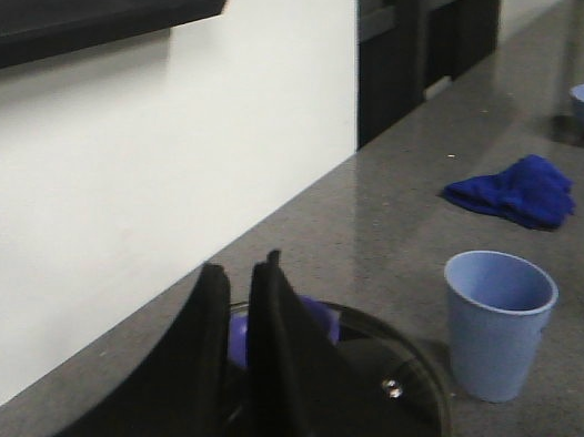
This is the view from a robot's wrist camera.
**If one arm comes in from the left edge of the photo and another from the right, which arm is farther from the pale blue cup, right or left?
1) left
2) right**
1) left

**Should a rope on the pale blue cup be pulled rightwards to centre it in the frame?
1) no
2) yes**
1) no

